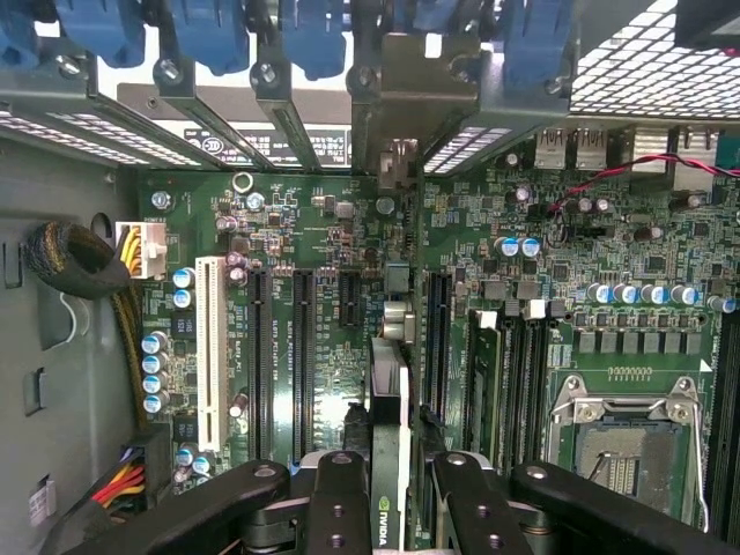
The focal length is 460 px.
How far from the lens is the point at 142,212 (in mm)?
202

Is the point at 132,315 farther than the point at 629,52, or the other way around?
the point at 132,315

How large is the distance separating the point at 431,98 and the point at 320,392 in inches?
5.94

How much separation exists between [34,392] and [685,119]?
0.252 m

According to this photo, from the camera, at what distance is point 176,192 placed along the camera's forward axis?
0.202m

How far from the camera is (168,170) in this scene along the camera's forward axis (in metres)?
0.201

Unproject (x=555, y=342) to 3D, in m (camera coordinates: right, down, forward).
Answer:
(0.089, 0.028, 0.215)

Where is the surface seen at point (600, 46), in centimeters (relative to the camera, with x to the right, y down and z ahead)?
(5.7, -5.8, 11.0)

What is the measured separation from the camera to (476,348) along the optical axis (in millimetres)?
210

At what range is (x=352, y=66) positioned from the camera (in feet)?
0.311

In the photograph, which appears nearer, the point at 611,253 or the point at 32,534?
the point at 32,534

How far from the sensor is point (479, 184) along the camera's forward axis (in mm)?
207

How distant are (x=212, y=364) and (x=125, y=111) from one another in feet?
0.393

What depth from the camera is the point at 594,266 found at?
0.698 ft

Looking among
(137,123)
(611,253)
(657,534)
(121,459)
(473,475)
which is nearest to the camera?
(657,534)

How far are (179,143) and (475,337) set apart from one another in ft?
0.476

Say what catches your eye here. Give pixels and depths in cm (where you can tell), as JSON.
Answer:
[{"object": "green motherboard", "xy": [313, 231], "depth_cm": 20.7}, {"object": "gpu", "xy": [389, 392]}, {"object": "CPU socket", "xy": [630, 435], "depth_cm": 22.0}]

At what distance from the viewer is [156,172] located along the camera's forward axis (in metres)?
0.201
